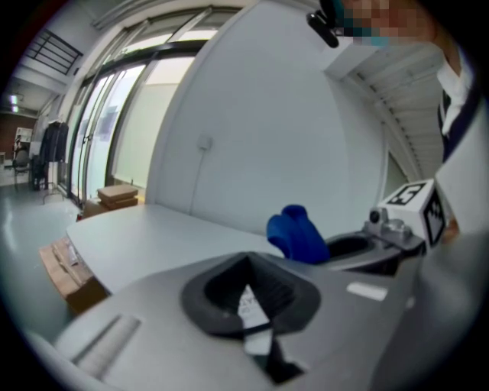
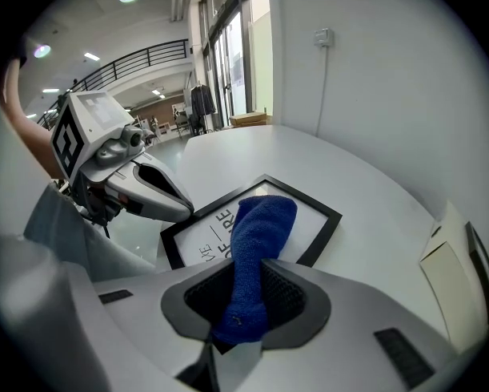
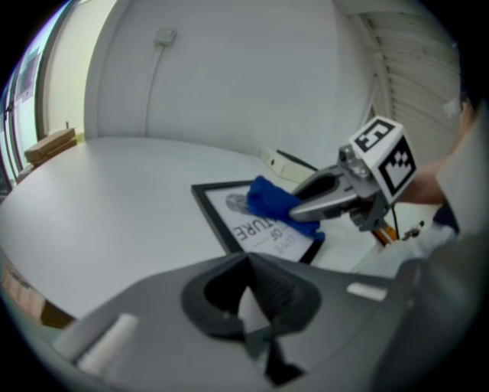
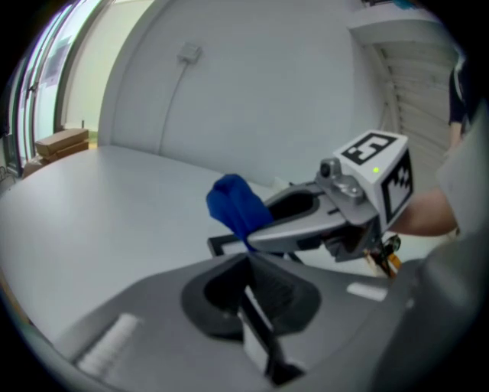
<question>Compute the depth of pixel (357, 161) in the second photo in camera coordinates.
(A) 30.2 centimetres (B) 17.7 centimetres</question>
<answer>A</answer>
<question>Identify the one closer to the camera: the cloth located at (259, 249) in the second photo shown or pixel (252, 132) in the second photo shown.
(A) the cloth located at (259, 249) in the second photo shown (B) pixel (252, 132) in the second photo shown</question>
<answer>A</answer>
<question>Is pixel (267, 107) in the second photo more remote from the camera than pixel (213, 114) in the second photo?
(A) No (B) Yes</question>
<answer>A</answer>
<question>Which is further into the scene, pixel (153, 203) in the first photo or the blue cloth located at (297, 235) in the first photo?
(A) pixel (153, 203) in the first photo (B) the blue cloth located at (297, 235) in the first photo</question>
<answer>A</answer>
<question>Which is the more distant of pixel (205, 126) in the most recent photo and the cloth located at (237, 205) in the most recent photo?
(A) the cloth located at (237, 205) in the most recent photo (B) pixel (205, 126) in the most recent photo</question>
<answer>B</answer>
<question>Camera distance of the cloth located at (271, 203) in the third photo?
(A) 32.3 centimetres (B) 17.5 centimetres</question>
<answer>B</answer>
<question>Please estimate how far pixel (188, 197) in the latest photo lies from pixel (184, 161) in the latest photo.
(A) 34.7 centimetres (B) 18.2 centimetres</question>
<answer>A</answer>
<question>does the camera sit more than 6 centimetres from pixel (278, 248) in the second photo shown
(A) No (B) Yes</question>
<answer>B</answer>
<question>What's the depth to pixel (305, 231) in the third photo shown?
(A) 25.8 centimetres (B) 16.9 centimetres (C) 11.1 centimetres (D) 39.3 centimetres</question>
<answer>B</answer>
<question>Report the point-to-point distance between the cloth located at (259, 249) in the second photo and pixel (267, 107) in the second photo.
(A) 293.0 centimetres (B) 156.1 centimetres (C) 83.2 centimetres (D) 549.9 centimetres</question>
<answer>B</answer>
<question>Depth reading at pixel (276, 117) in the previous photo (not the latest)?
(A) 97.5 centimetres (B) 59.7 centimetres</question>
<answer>B</answer>
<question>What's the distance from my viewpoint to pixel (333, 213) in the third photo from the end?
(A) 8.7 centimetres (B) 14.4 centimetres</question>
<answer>B</answer>
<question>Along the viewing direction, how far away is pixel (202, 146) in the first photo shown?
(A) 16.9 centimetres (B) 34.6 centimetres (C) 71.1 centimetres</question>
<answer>C</answer>
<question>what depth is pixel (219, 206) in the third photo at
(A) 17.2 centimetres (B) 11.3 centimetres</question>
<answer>A</answer>
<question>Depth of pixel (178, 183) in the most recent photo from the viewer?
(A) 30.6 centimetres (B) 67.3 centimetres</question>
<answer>A</answer>
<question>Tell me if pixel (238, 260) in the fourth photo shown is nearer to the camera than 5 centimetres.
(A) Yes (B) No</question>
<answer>B</answer>
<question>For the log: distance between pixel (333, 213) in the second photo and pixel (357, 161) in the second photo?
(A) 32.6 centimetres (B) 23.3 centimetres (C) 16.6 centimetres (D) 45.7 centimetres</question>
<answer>A</answer>
